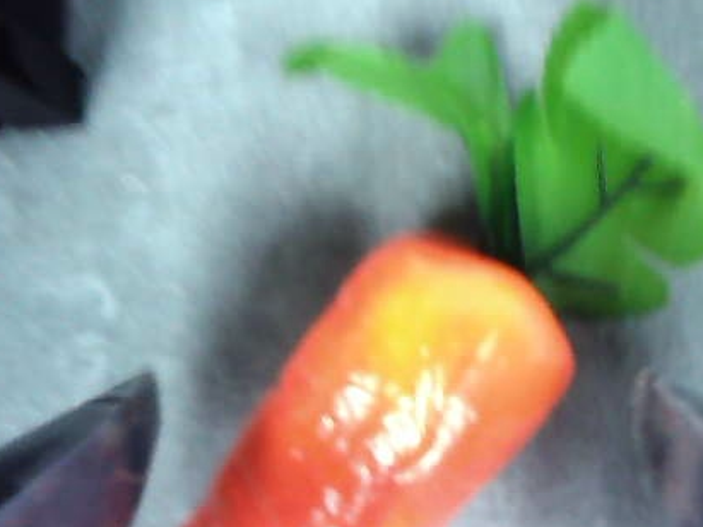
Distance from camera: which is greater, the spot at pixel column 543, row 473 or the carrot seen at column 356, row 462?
spot at pixel column 543, row 473

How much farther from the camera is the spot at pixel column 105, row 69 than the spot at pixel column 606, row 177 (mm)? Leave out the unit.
54

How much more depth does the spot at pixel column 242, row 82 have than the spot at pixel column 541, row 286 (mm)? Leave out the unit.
41

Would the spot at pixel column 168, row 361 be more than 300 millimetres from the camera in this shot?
no

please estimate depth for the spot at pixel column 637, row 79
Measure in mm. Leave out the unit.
101

